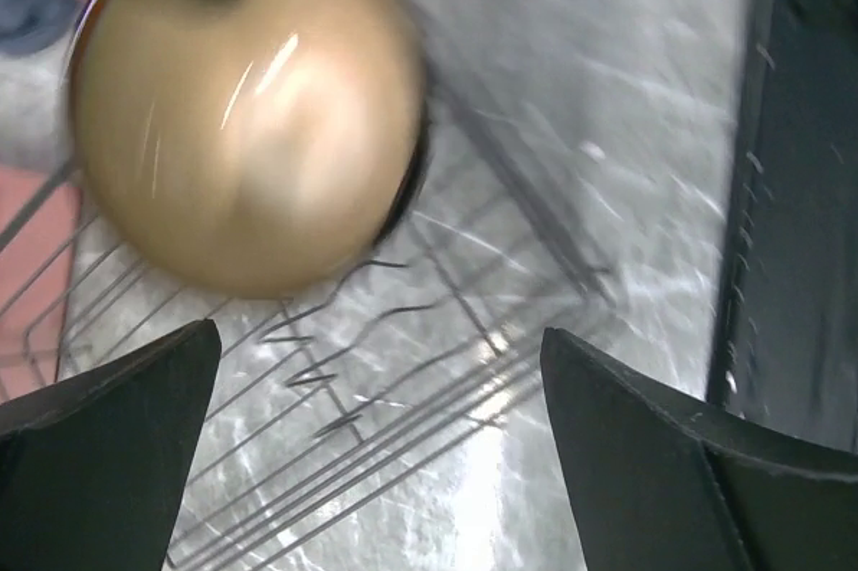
1. In the direction the gripper is pointing, how far off is the pink compartment tray at pixel (10,340)?
[A] 0.153 m [B] 0.720 m [C] 0.331 m
A
2. State whether the pink compartment tray at pixel (10,340) appears left or right of the gripper.
[A] right [B] left
B
